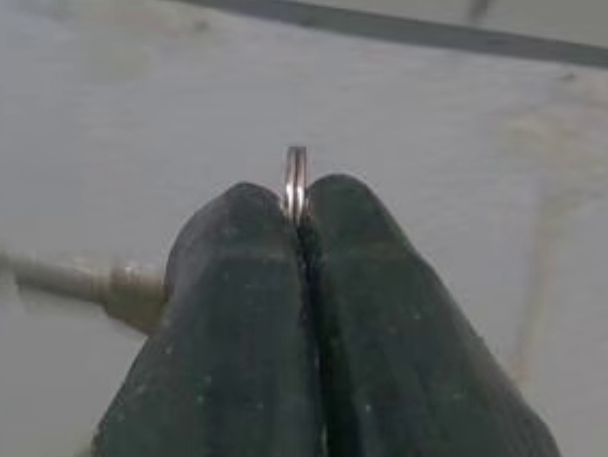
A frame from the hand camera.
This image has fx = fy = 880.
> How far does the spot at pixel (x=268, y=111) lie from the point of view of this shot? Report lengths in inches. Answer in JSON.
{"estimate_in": 16.5}
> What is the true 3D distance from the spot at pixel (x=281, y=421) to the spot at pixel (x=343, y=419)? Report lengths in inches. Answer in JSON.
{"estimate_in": 0.2}
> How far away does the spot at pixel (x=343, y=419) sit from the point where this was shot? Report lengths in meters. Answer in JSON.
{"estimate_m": 0.065}
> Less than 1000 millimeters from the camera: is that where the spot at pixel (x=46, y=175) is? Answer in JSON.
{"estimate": true}
